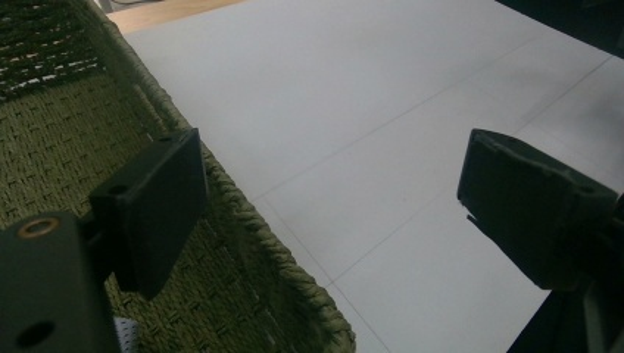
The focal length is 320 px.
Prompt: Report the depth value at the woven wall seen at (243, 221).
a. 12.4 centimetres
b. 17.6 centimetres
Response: a

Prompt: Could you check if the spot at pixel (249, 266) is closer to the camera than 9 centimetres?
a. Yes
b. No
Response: b

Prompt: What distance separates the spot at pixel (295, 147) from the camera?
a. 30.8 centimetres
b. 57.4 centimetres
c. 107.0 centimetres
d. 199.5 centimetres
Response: a

